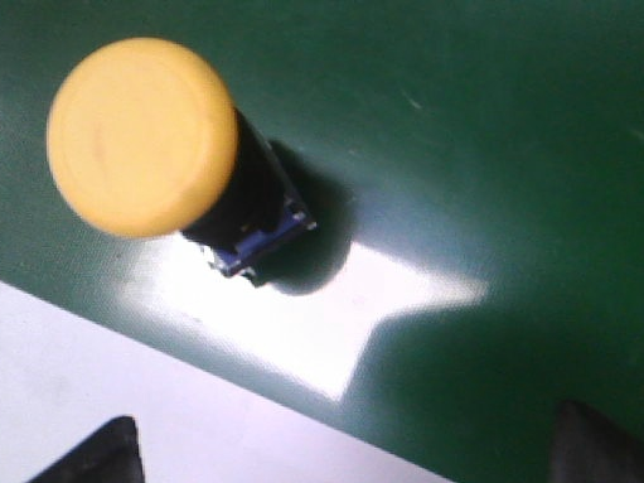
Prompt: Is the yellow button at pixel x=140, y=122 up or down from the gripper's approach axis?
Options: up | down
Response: up

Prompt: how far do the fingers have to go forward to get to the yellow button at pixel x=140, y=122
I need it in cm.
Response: 1 cm

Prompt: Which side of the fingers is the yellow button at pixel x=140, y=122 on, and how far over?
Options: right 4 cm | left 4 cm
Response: left 4 cm

